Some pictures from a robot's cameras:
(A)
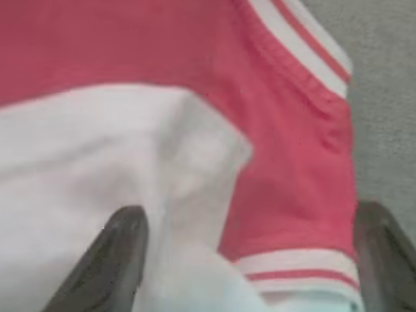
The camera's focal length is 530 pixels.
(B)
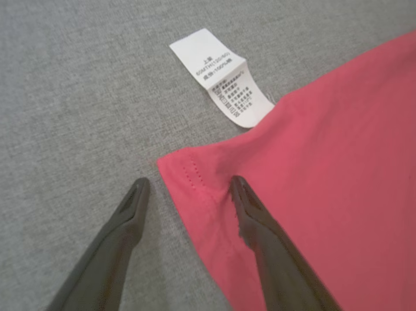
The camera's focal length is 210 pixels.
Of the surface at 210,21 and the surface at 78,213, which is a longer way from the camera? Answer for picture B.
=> the surface at 210,21
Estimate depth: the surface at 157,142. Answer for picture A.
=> roughly 11.8 cm
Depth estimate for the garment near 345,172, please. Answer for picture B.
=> roughly 12.5 cm
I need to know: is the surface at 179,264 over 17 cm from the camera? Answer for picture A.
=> no
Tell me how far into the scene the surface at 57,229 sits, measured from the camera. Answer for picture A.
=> roughly 11.2 cm
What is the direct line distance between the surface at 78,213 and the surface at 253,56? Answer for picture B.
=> roughly 12.2 cm
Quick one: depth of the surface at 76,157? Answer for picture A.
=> roughly 11.7 cm
